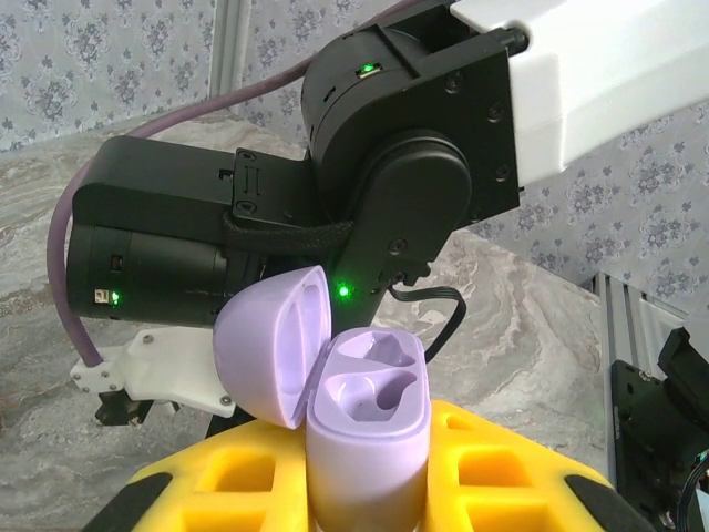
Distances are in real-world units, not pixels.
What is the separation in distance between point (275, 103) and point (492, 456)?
816mm

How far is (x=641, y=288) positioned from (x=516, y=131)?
66.7 cm

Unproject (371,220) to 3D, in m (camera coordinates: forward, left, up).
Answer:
(0.130, -0.006, 0.014)

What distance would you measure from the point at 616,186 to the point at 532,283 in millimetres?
186

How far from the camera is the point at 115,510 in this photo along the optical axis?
5.4 cm

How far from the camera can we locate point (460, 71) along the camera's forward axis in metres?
0.12

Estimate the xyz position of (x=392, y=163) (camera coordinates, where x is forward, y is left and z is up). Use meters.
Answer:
(0.118, -0.011, 0.028)

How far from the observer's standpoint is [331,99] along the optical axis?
128 millimetres

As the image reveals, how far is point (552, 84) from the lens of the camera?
0.13 meters

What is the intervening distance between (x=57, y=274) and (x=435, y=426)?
0.14 metres

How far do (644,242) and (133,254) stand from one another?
0.70 m

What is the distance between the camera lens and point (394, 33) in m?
0.14

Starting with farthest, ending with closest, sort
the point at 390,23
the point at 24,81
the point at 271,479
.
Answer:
the point at 24,81, the point at 390,23, the point at 271,479

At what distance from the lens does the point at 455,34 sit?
138mm

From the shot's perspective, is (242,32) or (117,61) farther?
(242,32)

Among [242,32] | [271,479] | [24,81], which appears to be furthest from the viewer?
[242,32]

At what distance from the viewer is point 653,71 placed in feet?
0.43

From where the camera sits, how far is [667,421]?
37.7 centimetres

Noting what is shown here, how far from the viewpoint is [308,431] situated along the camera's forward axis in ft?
0.21

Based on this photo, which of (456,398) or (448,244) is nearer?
(456,398)

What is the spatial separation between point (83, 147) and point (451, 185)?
56.6 centimetres

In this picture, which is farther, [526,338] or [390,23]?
[526,338]

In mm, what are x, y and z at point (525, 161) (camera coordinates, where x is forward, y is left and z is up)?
(138, -55, 34)
